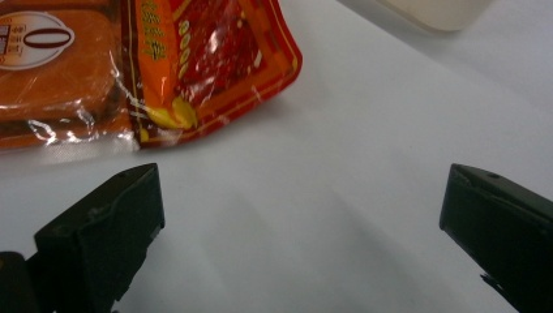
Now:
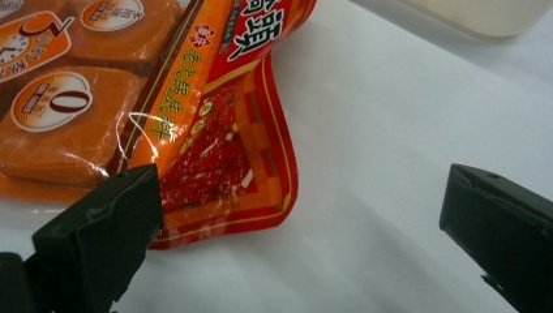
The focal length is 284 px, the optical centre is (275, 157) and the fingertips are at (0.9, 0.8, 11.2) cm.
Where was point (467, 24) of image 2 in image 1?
[418, 15]
